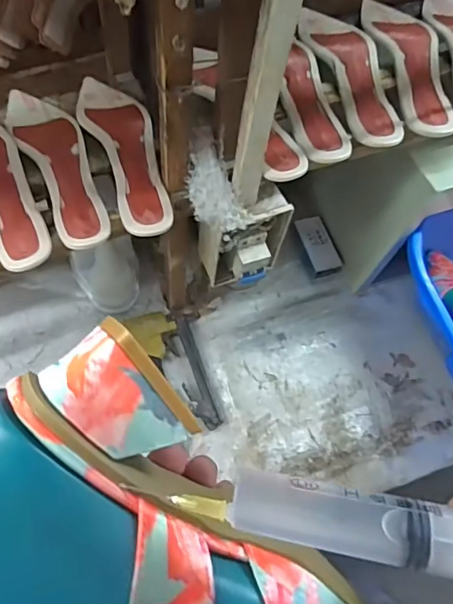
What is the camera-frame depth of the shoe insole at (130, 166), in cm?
54.6
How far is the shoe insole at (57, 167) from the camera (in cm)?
54.0
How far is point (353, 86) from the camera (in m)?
0.550
